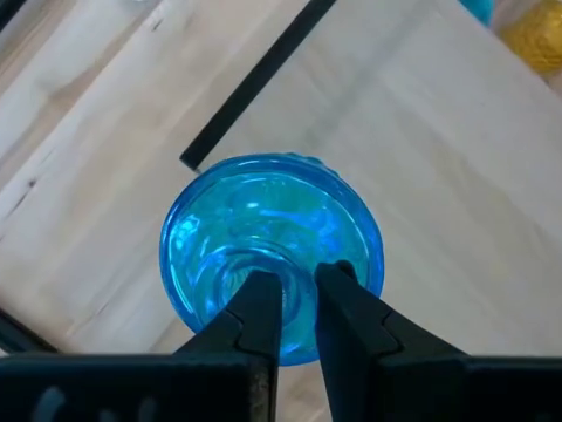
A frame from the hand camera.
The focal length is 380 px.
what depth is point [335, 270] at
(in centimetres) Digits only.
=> 9.9
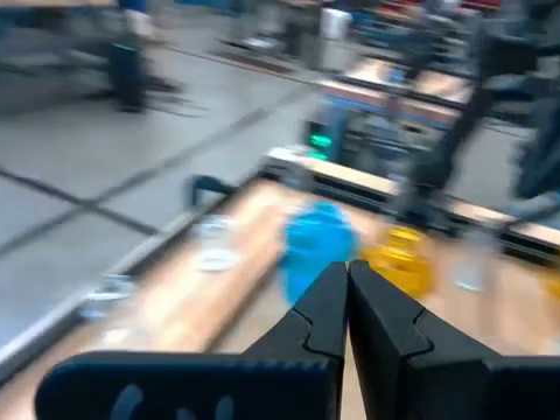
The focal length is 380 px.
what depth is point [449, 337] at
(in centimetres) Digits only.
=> 6.0
